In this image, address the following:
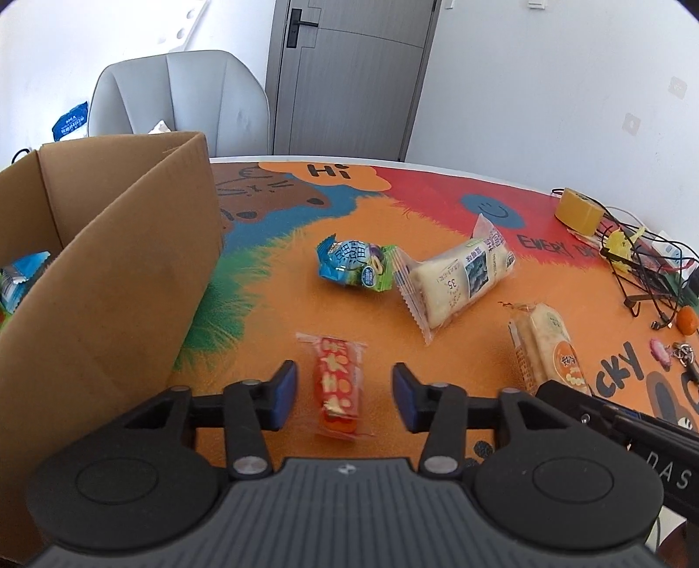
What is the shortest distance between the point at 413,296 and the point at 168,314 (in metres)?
0.137

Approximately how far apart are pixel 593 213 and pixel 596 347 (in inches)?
11.11

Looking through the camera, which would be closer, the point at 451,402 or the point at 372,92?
the point at 451,402

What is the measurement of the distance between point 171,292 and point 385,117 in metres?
1.873

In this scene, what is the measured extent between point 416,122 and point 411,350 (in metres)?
1.837

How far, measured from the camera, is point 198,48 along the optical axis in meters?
1.162

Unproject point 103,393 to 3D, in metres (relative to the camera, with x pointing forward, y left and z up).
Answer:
(0.075, 0.074, -0.031)

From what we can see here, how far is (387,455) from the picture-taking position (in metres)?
0.139

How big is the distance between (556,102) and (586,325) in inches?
36.40

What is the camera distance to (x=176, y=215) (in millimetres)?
122

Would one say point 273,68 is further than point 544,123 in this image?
Yes

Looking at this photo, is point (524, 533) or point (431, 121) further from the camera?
point (431, 121)

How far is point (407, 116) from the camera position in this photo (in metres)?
1.684

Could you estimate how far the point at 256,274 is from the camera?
220mm

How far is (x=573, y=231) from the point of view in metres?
0.398

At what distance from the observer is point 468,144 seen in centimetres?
124.7

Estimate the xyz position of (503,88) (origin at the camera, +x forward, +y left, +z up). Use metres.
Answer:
(0.963, -0.607, 0.787)

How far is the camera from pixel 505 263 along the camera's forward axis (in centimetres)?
23.3

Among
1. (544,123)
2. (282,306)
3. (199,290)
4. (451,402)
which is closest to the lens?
(451,402)

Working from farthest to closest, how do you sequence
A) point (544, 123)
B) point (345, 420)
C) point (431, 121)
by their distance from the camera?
point (431, 121) > point (544, 123) > point (345, 420)

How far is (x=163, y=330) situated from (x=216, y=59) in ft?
2.707

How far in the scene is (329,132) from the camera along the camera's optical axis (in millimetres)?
1671

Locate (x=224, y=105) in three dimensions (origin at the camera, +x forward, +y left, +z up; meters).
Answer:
(0.676, 0.302, 0.469)
